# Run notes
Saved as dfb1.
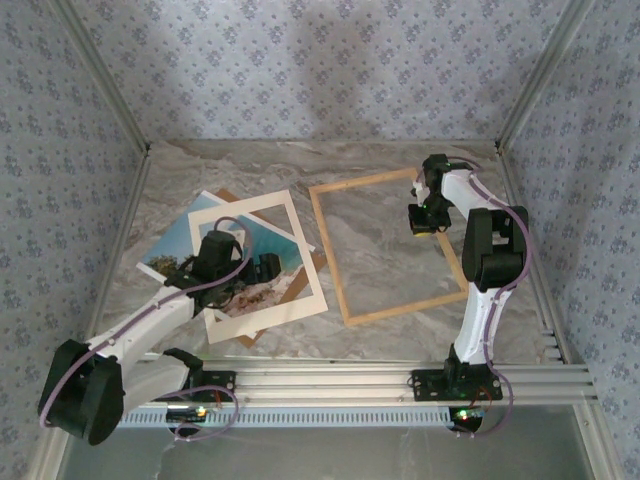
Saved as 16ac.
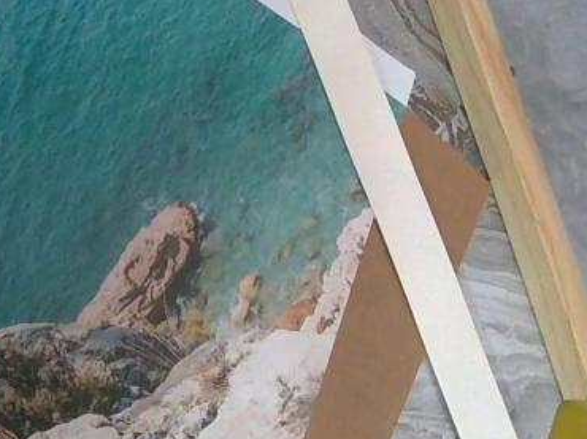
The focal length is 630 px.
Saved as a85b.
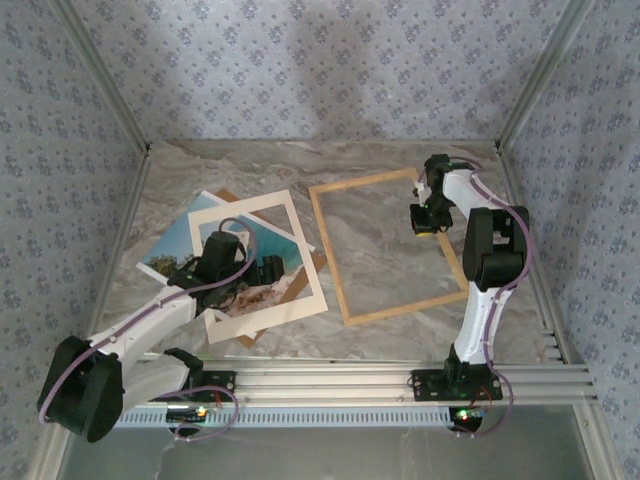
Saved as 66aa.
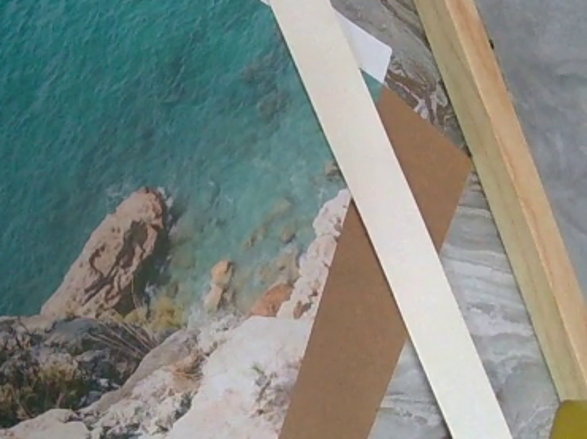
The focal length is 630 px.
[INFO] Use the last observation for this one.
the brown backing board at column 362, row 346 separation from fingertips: 0.116m.
